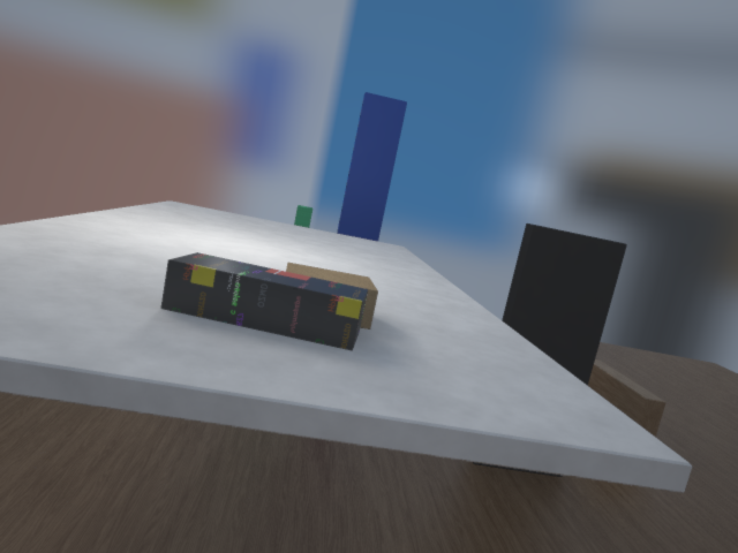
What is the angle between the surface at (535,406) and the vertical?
Approx. 90 deg
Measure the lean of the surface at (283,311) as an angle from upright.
Approx. 0 deg
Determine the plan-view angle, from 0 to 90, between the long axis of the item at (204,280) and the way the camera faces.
Approx. 88 deg
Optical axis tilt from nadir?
Approx. 81 deg
